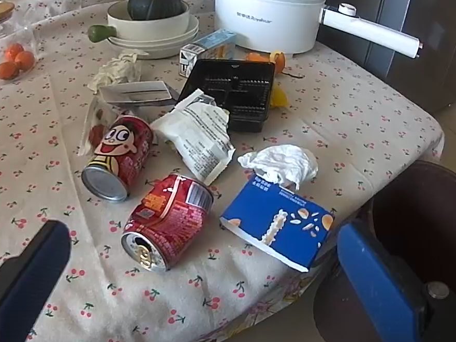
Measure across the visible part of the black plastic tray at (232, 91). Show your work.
Actual size ≈ 12.1 cm
Opposite edges: (180, 91), (269, 98)
Size in pixels = √((269 - 180)² + (98 - 91)²) = 89 px
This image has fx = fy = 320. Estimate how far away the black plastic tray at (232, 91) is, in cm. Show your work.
Depth = focal length × actual size / size in pixels = 320 × 12.1 / 89 = 43.5 cm
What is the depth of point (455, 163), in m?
0.796
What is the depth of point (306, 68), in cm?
55.5
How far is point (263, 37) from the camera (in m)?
0.551
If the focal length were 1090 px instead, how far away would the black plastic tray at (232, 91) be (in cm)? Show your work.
Depth = focal length × actual size / size in pixels = 1090 × 12.1 / 89 = 148.2 cm
